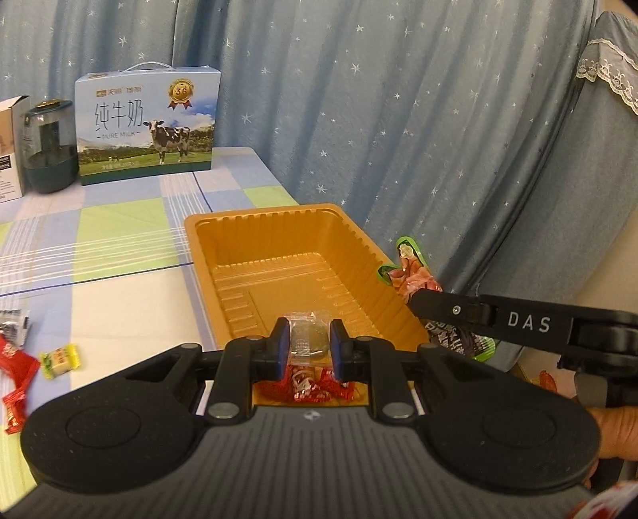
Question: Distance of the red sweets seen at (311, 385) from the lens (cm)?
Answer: The camera is 24.4 centimeters from the red sweets seen at (311, 385).

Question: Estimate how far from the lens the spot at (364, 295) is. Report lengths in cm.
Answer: The camera is 36.1 centimeters from the spot at (364, 295).

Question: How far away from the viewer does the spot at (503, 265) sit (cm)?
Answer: About 101.7 centimeters.

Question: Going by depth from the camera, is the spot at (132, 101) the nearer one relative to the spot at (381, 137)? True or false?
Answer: True

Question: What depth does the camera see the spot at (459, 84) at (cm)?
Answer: Maybe 73.2 centimeters.

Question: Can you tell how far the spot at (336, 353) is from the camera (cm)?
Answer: That's 10.7 centimeters.

